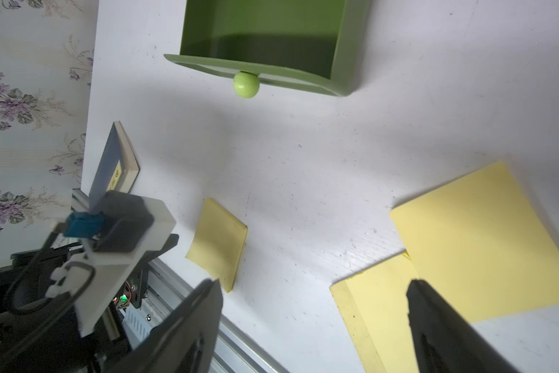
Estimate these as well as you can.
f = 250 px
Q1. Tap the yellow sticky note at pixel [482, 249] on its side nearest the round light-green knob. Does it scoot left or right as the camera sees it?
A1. right

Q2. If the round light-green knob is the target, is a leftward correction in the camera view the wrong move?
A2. no

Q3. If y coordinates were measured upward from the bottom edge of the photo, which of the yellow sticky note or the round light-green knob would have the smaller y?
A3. the yellow sticky note

